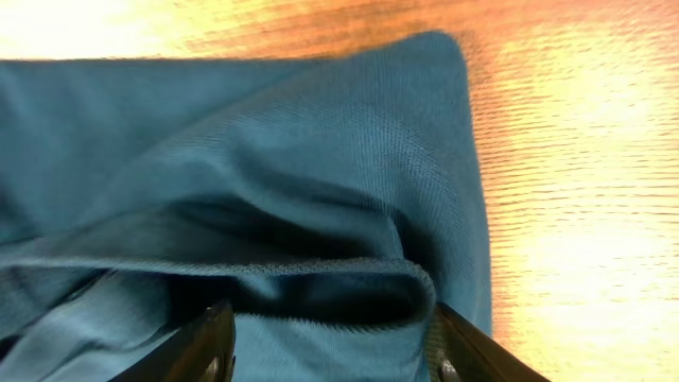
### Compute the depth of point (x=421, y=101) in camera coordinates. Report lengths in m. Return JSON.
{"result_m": 0.121}

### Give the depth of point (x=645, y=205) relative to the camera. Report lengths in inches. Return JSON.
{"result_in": 5.7}

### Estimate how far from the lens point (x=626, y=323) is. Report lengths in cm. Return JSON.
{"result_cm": 16.2}

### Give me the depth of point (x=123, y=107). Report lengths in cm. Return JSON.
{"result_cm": 14.8}

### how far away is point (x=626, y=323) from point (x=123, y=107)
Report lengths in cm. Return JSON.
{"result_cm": 25.1}

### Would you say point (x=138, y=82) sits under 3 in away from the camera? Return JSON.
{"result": false}

